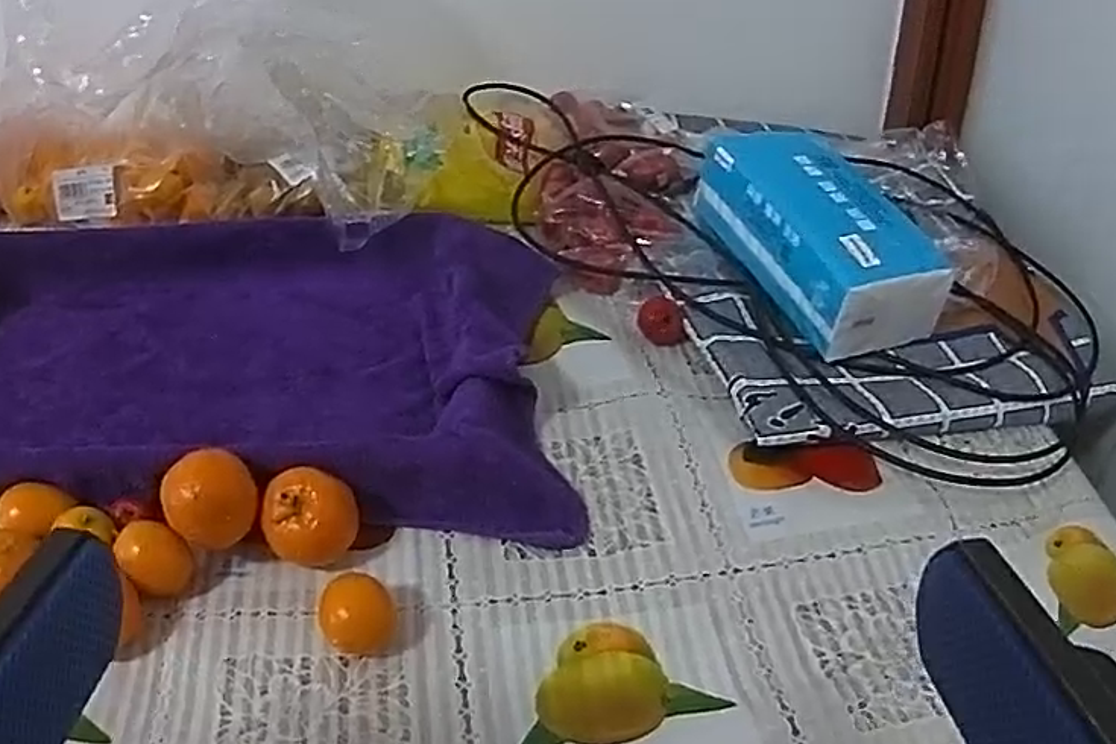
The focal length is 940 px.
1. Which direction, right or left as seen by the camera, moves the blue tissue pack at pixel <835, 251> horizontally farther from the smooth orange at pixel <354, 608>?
right
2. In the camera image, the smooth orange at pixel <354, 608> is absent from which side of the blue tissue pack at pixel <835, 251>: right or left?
right
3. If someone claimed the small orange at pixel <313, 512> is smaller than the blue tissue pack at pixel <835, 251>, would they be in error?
no
